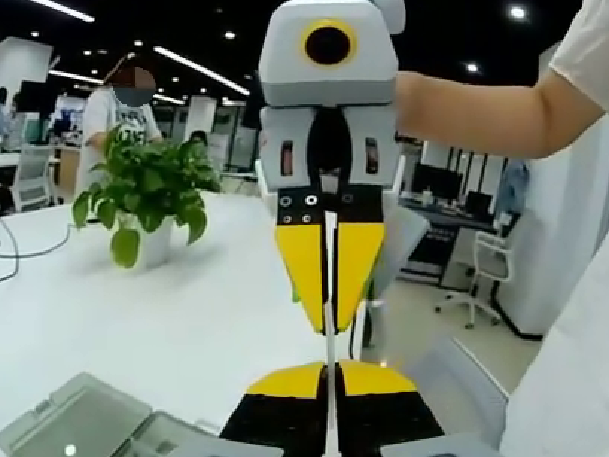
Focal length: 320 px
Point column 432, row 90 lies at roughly 261 mm from the camera.
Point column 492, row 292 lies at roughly 2533 mm from the camera.
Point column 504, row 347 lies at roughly 1836 mm from the camera.
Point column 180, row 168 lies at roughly 636 mm from the camera.
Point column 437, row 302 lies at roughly 2503 mm from the camera.
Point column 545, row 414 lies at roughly 118 mm from the camera.
